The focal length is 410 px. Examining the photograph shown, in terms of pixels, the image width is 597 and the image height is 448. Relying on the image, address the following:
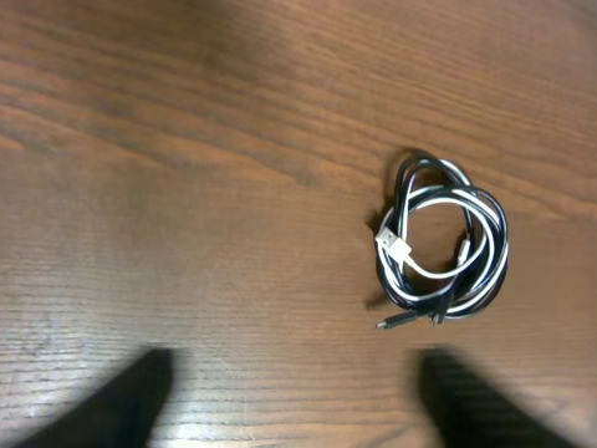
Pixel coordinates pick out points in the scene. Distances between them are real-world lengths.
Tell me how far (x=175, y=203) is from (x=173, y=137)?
0.133ft

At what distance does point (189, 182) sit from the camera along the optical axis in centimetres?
25.3

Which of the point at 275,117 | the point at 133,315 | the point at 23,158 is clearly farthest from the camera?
the point at 275,117

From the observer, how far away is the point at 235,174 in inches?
10.42

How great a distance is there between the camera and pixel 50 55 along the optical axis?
223 millimetres

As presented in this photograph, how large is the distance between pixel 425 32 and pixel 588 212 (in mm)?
253

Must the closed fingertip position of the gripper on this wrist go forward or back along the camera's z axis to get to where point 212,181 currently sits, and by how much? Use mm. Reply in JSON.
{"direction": "forward", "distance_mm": 164}

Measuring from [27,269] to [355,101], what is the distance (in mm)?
236

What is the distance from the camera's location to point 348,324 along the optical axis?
30.0cm

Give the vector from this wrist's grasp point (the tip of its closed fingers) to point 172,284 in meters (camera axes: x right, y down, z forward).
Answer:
(-0.078, 0.004, 0.156)

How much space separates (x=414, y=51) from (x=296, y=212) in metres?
0.162

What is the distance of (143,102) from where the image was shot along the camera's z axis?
0.794ft

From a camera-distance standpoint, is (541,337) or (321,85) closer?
(321,85)

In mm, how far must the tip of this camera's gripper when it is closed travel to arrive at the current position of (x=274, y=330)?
188

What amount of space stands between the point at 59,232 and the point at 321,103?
7.34 inches

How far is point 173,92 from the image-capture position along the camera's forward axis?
0.815 ft

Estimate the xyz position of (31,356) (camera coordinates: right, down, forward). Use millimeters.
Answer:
(-149, 74, 223)

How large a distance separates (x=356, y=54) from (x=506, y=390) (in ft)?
1.056

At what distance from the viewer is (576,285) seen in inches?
15.78

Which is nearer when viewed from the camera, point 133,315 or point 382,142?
point 133,315

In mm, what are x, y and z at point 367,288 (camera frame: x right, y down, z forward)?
(52, 48, 306)

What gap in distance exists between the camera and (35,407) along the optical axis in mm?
224

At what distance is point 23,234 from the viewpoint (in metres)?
0.220

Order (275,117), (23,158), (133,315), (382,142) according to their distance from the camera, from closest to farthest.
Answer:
1. (23,158)
2. (133,315)
3. (275,117)
4. (382,142)

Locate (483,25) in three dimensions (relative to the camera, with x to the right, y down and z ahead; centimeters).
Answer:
(15.9, -17.1, 34.5)

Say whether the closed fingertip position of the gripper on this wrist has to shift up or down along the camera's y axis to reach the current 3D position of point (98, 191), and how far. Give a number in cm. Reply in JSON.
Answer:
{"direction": "up", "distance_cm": 5.3}

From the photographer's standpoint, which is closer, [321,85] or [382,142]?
[321,85]
